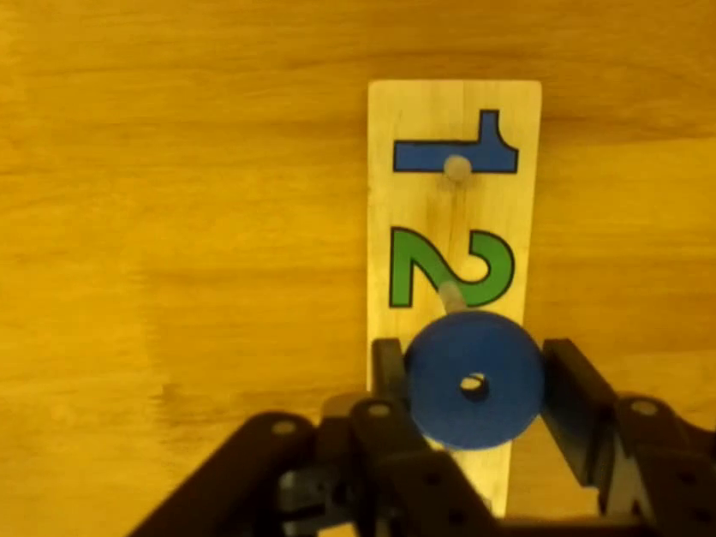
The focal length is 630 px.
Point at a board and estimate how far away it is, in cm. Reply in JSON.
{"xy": [451, 97], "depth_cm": 20.0}
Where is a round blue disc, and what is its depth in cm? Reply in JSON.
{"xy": [474, 346], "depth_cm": 15.9}
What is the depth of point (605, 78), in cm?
20.1
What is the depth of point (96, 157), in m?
0.209
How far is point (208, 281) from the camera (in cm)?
22.2
